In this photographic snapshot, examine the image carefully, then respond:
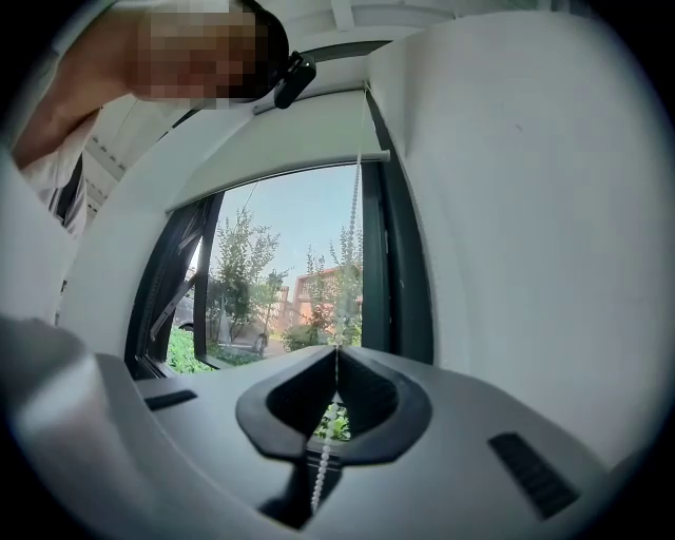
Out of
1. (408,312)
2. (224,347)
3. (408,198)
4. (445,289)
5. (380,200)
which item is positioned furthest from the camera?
(224,347)

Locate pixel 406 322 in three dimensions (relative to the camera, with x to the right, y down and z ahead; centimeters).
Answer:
(7.7, 6.4, 16.9)

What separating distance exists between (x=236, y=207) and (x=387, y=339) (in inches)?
27.49

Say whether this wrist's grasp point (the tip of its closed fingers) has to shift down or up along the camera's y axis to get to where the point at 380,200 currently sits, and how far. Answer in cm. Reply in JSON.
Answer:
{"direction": "up", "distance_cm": 18.2}

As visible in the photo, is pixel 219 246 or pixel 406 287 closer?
pixel 406 287

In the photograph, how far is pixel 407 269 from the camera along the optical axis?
19.3cm

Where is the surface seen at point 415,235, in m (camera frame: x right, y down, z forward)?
(0.107, -0.044, 0.210)

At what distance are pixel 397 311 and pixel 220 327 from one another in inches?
24.52

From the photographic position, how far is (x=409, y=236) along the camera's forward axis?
21.1cm

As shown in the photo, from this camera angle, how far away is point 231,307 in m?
0.499

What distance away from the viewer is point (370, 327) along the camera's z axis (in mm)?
206

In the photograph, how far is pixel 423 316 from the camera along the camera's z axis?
0.166m

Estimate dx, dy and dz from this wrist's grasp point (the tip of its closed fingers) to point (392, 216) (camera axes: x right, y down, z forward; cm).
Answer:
(9.1, -13.1, 13.1)

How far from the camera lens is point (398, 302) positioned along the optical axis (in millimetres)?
196

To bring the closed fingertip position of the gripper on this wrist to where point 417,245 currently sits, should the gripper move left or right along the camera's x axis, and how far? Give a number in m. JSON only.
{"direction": "right", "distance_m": 0.113}

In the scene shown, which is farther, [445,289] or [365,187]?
[365,187]

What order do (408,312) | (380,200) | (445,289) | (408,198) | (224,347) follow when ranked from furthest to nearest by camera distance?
(224,347)
(380,200)
(408,198)
(408,312)
(445,289)

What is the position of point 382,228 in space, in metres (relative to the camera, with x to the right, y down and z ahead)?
(0.075, -0.067, 0.268)

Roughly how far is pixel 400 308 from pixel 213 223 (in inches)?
30.05

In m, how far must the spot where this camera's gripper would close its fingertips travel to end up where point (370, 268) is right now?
0.154

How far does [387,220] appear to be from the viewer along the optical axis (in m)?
0.263

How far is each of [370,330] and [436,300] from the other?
9.3 centimetres

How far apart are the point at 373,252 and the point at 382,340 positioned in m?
0.131

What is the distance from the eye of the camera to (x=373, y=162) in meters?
0.354

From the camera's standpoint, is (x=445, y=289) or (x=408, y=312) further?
(x=408, y=312)

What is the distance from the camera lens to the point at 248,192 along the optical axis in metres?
0.571

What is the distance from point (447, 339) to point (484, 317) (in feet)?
0.192
